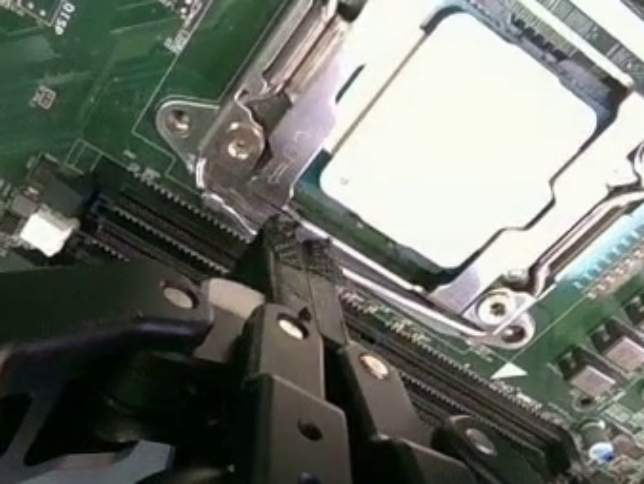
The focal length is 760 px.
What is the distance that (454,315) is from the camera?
181 mm

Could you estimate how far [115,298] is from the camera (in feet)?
0.328

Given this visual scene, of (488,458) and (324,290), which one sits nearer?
(488,458)

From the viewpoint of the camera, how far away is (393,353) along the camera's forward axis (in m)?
0.185

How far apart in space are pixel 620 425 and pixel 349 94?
12.0 cm

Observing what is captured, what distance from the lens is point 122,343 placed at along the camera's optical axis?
97 mm

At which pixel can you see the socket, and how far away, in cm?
(256, 113), 15.1 cm

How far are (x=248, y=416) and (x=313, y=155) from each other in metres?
0.074

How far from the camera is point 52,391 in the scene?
0.297 feet

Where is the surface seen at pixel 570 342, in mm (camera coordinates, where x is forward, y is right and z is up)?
(189, 60, -25)

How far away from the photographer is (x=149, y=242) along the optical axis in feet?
0.538

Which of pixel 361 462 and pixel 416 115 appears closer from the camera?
pixel 361 462

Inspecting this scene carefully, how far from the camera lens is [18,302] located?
0.290 feet

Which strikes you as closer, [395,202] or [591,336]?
[395,202]

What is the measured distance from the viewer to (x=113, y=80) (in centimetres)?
15.1

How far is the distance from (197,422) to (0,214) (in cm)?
8.4

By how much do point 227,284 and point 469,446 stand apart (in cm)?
4.7

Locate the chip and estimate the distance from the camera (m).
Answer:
[465,130], 0.152 m

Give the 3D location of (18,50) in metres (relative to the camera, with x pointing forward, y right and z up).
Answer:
(0.147, -0.060, 0.038)
